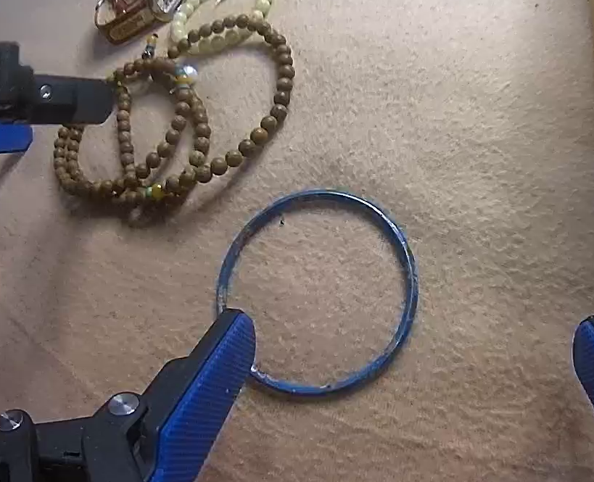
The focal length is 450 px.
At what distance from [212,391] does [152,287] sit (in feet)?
0.28

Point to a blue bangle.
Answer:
[320, 289]

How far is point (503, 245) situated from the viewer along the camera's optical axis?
13.3 cm

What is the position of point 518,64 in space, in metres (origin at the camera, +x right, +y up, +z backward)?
(0.085, 0.069, -0.149)

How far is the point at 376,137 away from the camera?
0.522ft

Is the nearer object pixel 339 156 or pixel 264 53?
pixel 339 156

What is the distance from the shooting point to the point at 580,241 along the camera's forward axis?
0.407ft

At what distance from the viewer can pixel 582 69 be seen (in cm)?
14.0

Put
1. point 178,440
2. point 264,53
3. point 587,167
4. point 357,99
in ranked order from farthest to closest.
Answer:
point 264,53, point 357,99, point 587,167, point 178,440

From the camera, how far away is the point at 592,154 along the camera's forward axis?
0.13 metres

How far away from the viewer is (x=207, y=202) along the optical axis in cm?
17.4

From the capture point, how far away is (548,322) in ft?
0.40

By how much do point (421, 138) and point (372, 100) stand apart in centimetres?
2.6

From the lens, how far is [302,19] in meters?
0.19

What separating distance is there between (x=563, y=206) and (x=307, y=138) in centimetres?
9.7

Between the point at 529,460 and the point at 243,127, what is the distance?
0.16 m

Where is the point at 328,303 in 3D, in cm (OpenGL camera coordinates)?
(1.0, -2.0, -14.6)

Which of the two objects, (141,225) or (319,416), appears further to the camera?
(141,225)
